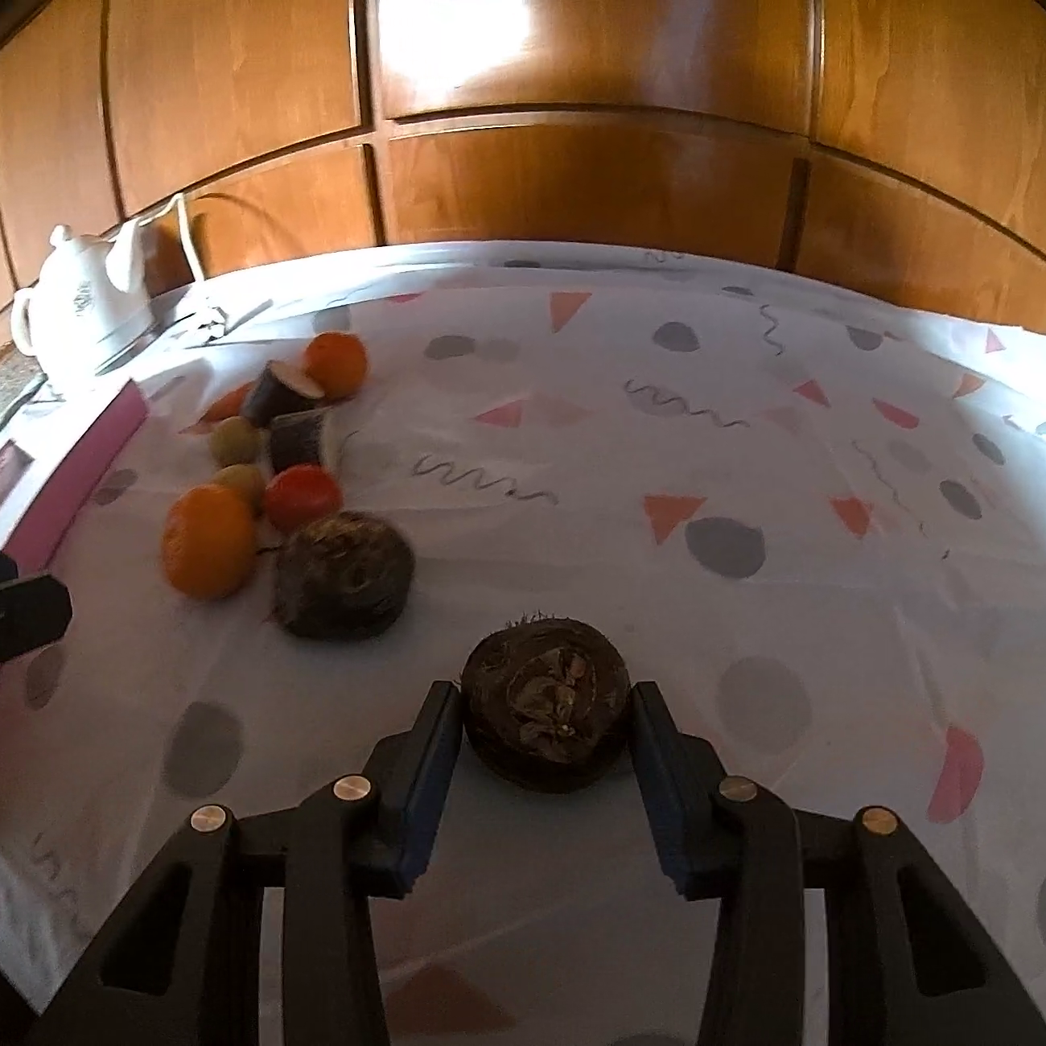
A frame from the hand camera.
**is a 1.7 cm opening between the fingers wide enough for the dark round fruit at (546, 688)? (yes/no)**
No

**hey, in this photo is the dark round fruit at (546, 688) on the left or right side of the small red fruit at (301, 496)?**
Right

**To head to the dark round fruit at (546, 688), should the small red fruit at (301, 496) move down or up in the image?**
Down

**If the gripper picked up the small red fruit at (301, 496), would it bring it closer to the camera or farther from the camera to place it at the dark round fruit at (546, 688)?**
Closer

